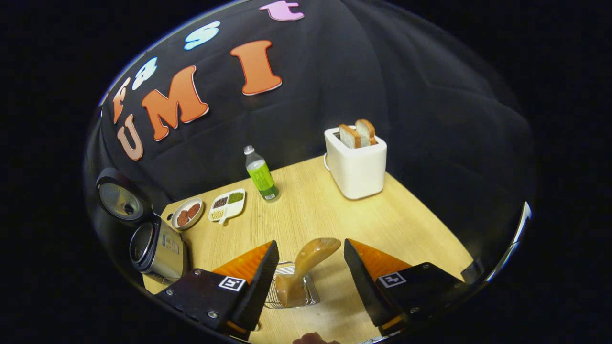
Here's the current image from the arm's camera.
Estimate depth: point <194, 205>. The z-distance from the camera to point <194, 205> is 21.8 inches.
Estimate depth: point <271, 184>. The z-distance from the camera to point <271, 184> is 18.3 inches.
Estimate depth: point <401, 224>. The z-distance from the camera to point <401, 224> is 11.4 inches.
